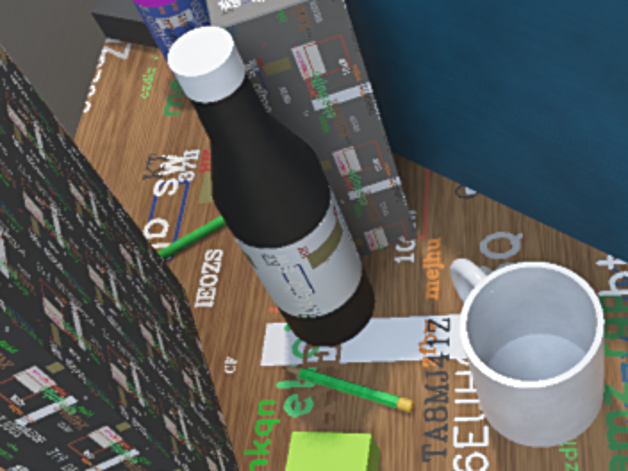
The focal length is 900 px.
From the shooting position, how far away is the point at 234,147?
0.441 metres

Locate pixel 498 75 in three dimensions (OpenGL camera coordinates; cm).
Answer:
(10.2, 8.8, -49.4)

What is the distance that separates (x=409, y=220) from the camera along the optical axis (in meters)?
0.587

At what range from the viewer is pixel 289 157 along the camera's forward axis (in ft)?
1.503

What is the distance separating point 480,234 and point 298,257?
0.155 meters

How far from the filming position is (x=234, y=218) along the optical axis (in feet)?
1.549

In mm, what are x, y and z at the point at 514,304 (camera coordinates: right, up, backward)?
(114, -39, -507)

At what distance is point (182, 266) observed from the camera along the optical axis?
64.5 centimetres

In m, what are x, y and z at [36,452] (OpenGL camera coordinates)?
(-0.111, -0.088, -0.374)

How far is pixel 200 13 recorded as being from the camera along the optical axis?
0.699 metres

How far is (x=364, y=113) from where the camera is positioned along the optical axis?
503mm

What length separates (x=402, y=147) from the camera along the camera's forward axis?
63.7cm

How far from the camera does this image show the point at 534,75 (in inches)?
18.60
